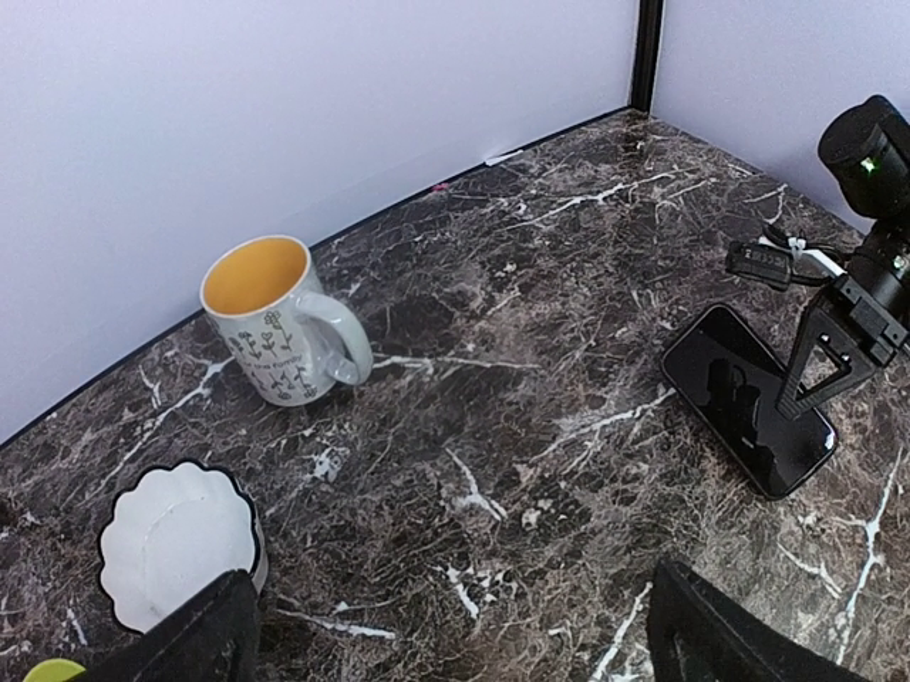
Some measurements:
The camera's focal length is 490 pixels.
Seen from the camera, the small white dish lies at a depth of 0.32 m.
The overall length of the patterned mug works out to 0.14 m.
